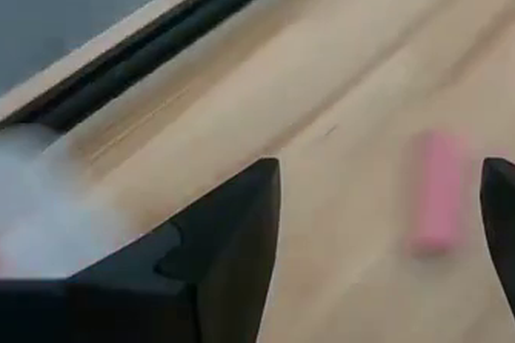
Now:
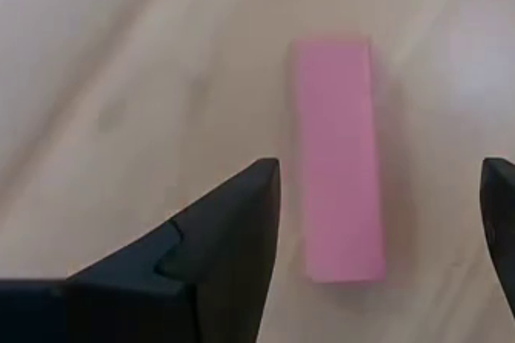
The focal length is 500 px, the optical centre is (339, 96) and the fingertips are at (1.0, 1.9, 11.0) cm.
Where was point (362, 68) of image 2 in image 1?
[451, 152]
